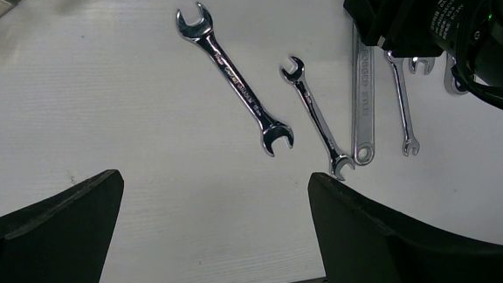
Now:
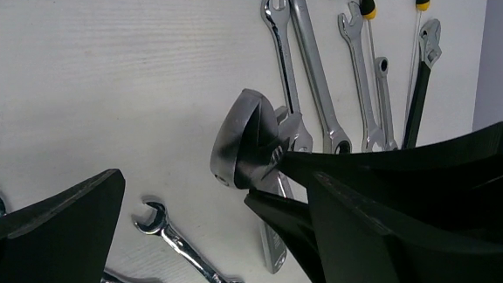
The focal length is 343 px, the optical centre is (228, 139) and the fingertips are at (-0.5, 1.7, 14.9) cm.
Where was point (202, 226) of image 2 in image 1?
[326, 96]
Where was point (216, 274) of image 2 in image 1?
[331, 140]
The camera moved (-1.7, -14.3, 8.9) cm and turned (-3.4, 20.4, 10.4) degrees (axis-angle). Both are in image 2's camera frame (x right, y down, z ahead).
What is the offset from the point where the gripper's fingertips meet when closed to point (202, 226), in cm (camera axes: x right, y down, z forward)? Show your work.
Match in image 1: (326, 96)
Lens distortion: small
Without the rotation = (326, 96) rotated by (3.4, -20.4, -10.4) degrees = (191, 71)
Shift in y = 71 - 226 = -155 px
Pixels from centre = 71 - 139 = -68 px
Depth = (focal length * move down - pixels from centre * move ahead) / shift = (343 * (-14.3) - (-68) * 8.9) / (-155) = (-4904.9 - (-605.2)) / (-155) = -4299.7 / (-155) = 27.7 cm
Right of the camera = (x - centre x) * depth / focal length = (202 - 228) * 27.7 / 343 = -2.1 cm
Down from the camera = (y - centre y) * depth / focal length = (226 - 139) * 27.7 / 343 = 7.0 cm
From the fingertips = (right, down, depth) - fingertips = (-2.1, 7.0, 27.7) - (-0.5, 1.7, 14.9) = (-1.6, 5.3, 12.8) cm
Would closing now pinch that exact spot? no
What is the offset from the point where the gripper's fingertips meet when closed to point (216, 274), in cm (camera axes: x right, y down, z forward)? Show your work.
Match in image 1: (331, 140)
Lens distortion: small
Without the rotation = (331, 140) rotated by (3.4, -20.4, -10.4) degrees = (203, 113)
Shift in y = 113 - 274 = -161 px
Pixels from centre = 113 - 139 = -26 px
Depth = (focal length * move down - pixels from centre * move ahead) / shift = (343 * (-14.3) - (-26) * 8.9) / (-161) = (-4904.9 - (-231.4)) / (-161) = -4673.5 / (-161) = 29.0 cm
Right of the camera = (x - centre x) * depth / focal length = (216 - 228) * 29.0 / 343 = -1.0 cm
Down from the camera = (y - centre y) * depth / focal length = (274 - 139) * 29.0 / 343 = 11.4 cm
From the fingertips = (right, down, depth) - fingertips = (-1.0, 11.4, 29.0) - (-0.5, 1.7, 14.9) = (-0.5, 9.7, 14.1) cm
Would closing now pinch that exact spot? no
